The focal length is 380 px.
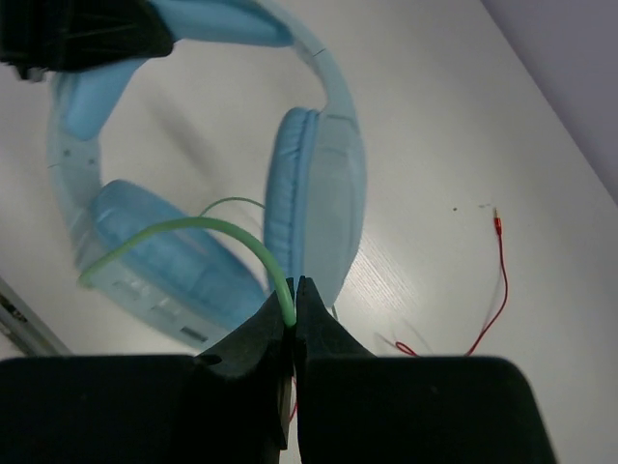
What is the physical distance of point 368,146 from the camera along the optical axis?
0.49 meters

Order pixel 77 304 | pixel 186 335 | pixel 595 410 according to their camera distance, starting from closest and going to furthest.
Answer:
pixel 186 335 → pixel 77 304 → pixel 595 410

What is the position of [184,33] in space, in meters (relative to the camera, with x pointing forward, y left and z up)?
(0.228, 0.076, 0.121)

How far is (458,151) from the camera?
524 millimetres

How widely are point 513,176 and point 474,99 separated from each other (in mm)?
123

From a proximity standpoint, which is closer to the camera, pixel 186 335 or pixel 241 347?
pixel 241 347

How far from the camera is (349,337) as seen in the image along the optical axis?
3.45 inches

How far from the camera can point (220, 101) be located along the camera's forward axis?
1.478 ft

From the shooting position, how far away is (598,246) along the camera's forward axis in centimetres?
57.7

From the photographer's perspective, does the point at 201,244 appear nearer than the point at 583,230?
Yes

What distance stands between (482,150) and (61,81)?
0.50m

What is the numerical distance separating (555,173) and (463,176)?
15.8cm

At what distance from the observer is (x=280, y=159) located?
211mm

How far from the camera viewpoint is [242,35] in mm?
222

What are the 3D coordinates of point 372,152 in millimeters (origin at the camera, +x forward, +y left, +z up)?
(494, -79, 107)

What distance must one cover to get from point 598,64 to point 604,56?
13 millimetres

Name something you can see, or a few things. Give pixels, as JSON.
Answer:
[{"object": "thin green cable", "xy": [205, 223]}]

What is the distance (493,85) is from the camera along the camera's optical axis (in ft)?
1.77
